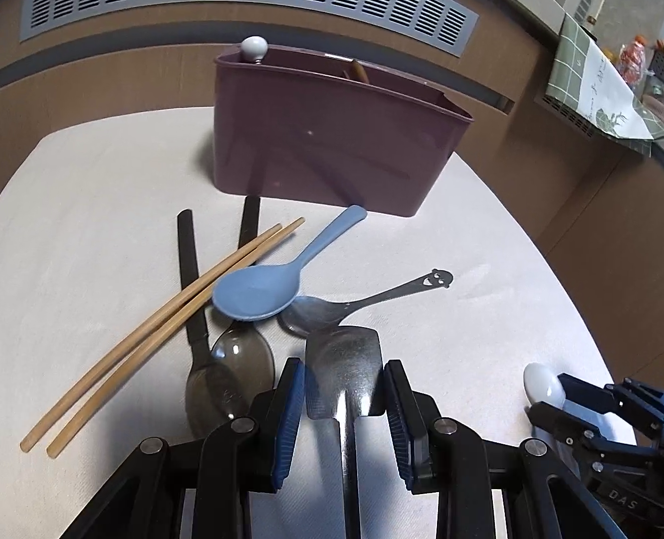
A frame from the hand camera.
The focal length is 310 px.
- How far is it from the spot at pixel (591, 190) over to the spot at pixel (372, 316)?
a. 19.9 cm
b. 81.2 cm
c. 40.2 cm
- b. 81.2 cm
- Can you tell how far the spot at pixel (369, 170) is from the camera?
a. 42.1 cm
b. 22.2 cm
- b. 22.2 cm
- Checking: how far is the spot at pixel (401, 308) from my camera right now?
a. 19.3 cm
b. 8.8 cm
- a. 19.3 cm
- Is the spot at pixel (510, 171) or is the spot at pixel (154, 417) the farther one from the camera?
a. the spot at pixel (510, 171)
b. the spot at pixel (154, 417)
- a. the spot at pixel (510, 171)
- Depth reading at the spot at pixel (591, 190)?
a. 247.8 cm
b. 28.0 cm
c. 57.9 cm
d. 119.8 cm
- c. 57.9 cm
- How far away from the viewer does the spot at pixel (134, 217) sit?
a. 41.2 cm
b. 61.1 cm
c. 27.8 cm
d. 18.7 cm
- d. 18.7 cm
